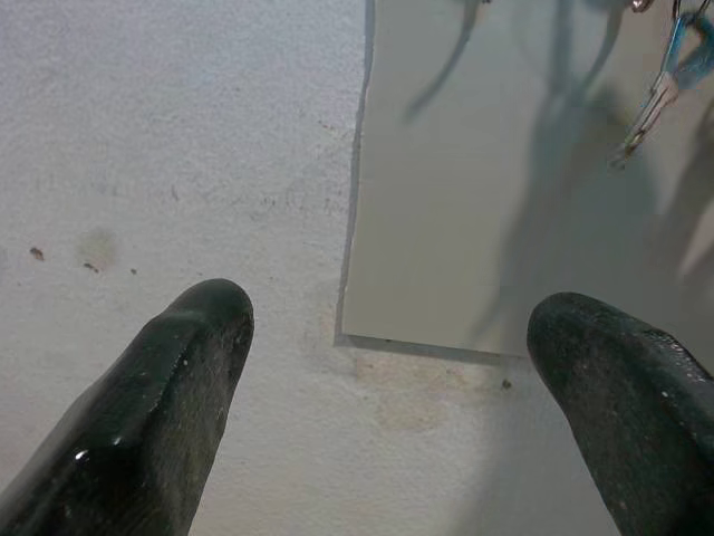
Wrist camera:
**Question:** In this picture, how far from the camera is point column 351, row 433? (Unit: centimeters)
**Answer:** 25.8 centimeters

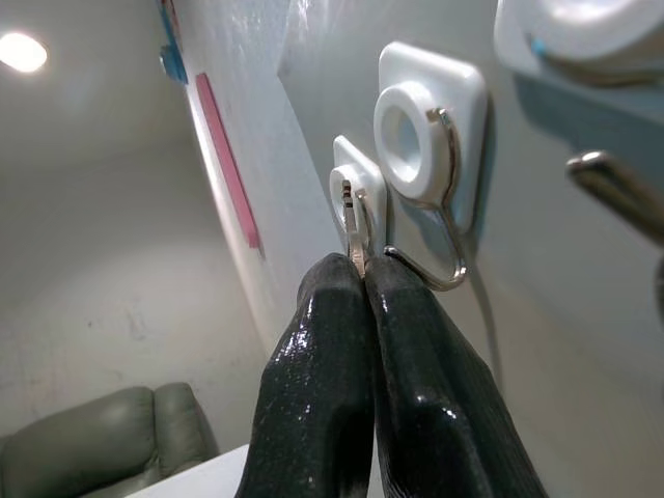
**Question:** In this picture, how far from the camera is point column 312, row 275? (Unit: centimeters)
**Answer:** 8.8 centimeters

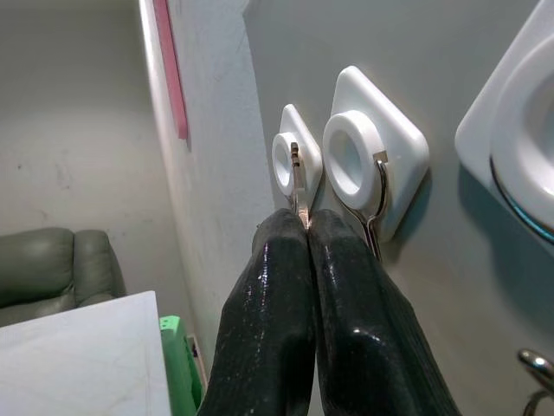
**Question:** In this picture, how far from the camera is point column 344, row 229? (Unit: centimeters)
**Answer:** 8.9 centimeters

